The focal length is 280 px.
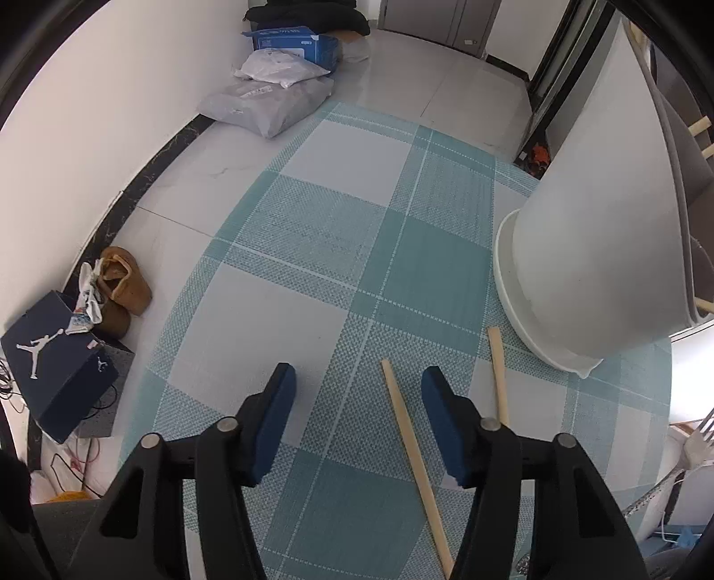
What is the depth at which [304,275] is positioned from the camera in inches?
5.52

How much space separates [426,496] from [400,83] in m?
1.409

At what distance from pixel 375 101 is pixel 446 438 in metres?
1.153

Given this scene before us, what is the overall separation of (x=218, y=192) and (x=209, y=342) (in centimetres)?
71.0

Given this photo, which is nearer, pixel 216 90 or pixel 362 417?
pixel 362 417

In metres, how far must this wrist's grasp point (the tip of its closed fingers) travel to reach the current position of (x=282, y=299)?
0.053

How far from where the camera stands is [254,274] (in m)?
0.138

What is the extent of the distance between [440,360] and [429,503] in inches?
2.91

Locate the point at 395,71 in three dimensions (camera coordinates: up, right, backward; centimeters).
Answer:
(117.4, 19.5, -100.7)

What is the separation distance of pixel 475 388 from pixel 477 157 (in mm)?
182

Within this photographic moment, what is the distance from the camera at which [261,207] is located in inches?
5.97

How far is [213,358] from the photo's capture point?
121mm

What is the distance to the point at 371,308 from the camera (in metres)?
0.138

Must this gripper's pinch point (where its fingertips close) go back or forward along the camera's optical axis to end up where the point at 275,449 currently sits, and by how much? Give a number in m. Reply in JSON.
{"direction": "back", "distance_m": 0.051}

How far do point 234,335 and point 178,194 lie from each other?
2.606 ft

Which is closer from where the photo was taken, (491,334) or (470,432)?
(470,432)

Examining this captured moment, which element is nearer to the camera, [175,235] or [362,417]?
[362,417]

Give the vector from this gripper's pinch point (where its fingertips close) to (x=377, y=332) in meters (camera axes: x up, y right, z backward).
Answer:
(0.021, 0.011, -0.004)

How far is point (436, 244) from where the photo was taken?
6.10 inches

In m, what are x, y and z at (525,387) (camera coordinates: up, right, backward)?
(-0.047, 0.096, -0.130)

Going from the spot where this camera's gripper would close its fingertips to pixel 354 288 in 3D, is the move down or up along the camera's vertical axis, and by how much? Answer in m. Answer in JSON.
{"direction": "up", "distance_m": 0.043}

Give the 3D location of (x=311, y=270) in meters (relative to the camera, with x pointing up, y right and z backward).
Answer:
(0.018, -0.023, -0.142)

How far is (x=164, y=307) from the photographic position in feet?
1.800

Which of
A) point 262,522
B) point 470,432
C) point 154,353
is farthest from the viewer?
point 154,353

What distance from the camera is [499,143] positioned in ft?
2.809

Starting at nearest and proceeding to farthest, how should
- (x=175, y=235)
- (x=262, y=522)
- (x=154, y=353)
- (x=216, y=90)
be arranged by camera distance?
(x=262, y=522), (x=154, y=353), (x=175, y=235), (x=216, y=90)

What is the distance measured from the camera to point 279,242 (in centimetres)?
14.5
